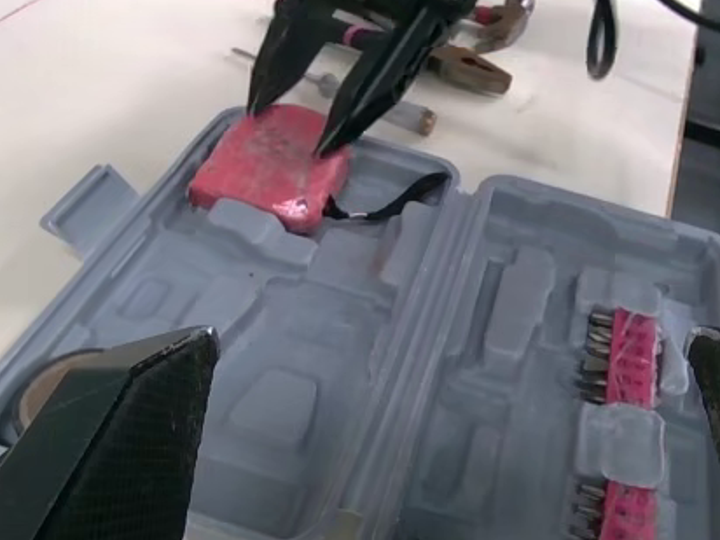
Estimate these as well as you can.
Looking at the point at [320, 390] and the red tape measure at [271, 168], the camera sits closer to the point at [320, 390].
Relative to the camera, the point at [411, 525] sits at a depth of 8.1 inches.
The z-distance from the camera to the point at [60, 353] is 9.5 inches.
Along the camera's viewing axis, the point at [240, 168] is 12.1 inches out.
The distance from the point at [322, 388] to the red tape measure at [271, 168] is 4.4 inches.
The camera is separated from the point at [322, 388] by 9.5 inches.
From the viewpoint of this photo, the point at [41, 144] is 13.4 inches away.
